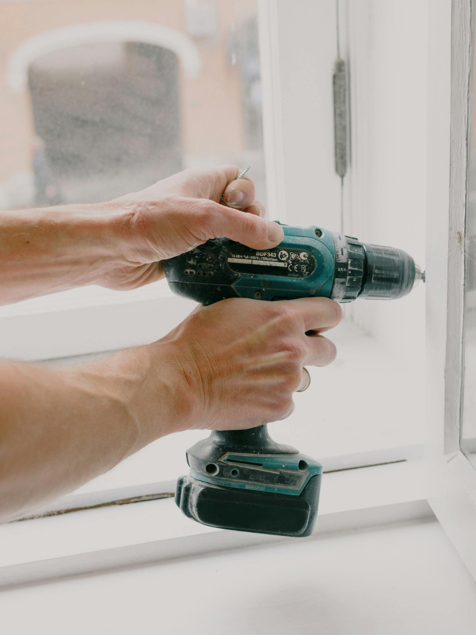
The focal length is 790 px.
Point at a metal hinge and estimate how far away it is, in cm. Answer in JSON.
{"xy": [340, 117], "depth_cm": 71.6}
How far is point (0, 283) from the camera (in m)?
0.518
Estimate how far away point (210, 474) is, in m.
0.526
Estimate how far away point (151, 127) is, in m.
0.720
